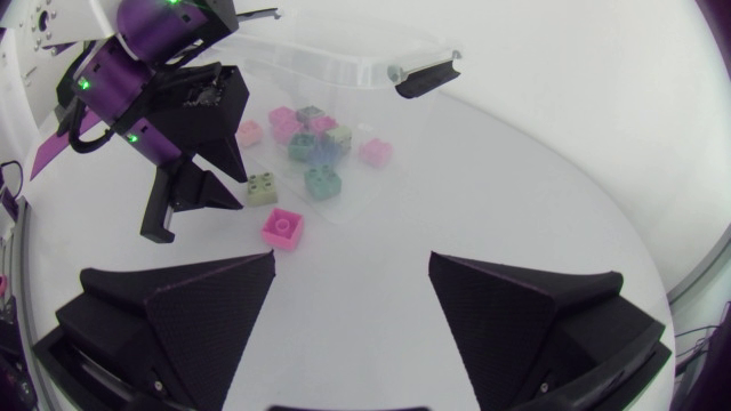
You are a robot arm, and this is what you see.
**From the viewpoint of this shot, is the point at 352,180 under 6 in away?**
no

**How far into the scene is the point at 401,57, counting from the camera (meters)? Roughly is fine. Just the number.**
0.14

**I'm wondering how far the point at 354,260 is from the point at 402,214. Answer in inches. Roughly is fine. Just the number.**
3

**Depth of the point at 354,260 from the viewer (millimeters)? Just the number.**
242

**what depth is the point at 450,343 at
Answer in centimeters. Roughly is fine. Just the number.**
19

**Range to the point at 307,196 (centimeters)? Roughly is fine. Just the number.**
29

